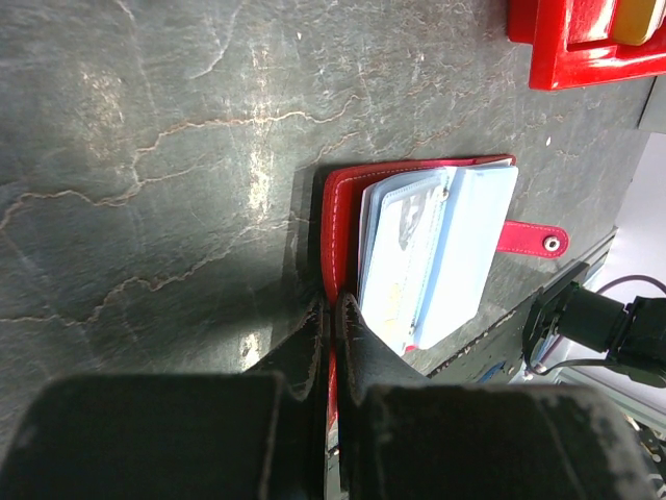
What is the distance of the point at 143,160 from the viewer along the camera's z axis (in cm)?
8.9

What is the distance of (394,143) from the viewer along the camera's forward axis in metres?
0.152

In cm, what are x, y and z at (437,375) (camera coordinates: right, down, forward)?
(6.8, 8.6, 28.3)

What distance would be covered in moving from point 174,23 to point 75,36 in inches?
0.75

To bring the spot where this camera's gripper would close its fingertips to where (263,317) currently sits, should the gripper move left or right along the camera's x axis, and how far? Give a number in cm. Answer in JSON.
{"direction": "left", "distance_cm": 2.3}

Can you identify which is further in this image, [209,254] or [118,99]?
[209,254]

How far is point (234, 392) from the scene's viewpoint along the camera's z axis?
0.033 metres

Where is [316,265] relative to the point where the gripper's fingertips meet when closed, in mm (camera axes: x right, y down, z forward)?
(-6, -15, -5)

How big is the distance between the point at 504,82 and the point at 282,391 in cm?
20.5

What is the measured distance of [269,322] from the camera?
0.450 ft

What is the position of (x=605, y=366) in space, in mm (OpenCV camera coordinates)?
(288, 125, 438)

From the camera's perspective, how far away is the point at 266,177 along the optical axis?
0.376 feet

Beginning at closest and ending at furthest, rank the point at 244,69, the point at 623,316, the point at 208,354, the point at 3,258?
the point at 3,258
the point at 244,69
the point at 208,354
the point at 623,316

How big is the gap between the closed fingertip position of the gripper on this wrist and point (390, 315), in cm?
3.3

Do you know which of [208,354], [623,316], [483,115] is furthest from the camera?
[623,316]

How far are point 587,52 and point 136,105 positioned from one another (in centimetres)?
15.7

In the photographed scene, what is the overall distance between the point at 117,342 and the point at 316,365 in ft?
0.171

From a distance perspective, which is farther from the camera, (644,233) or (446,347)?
(644,233)

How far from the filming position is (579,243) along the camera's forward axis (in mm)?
494

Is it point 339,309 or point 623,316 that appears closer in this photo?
point 339,309

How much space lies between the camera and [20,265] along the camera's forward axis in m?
0.079

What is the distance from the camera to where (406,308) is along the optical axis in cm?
18.4

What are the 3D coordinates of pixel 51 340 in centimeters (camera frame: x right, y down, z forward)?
(-6.3, 1.9, 8.8)

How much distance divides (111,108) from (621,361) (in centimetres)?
49.3

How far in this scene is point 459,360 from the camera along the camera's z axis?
30.6 centimetres

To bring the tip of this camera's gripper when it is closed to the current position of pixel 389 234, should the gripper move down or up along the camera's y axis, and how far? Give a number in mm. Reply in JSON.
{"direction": "up", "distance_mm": 25}
